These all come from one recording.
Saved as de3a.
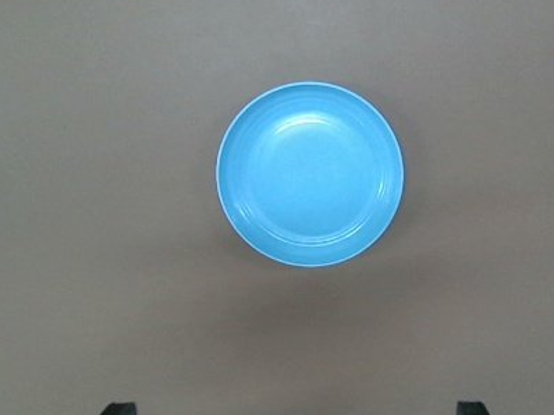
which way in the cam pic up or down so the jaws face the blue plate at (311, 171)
up
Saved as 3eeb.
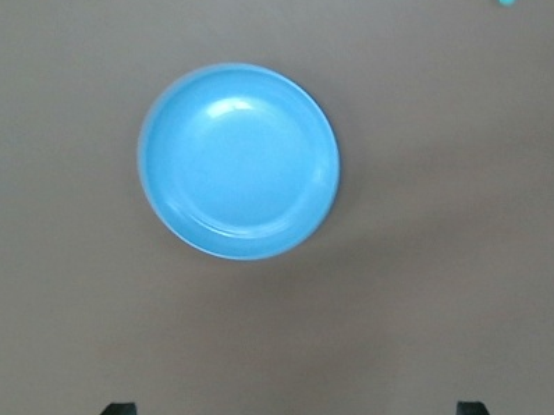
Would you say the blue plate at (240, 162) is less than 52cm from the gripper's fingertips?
yes
